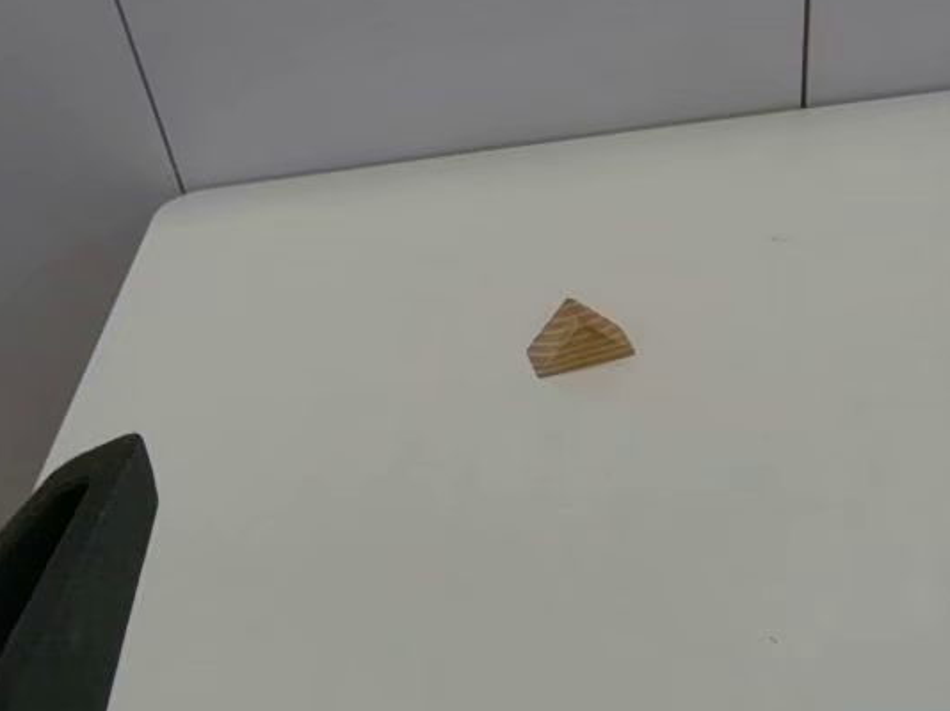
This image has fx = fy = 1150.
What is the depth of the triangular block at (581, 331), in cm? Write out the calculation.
Physical size ≈ 4.2 cm
Endpoints: (530, 344), (615, 324)
Size in the image = √((615 − 530)² + (344 − 324)²) = 87 px
Distance = focal length × physical size ÷ size in the image = 1150 × 4.2 ÷ 87 = 55.5 cm
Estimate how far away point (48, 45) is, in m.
0.665
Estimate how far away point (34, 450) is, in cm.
87.2
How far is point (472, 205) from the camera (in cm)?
66.8
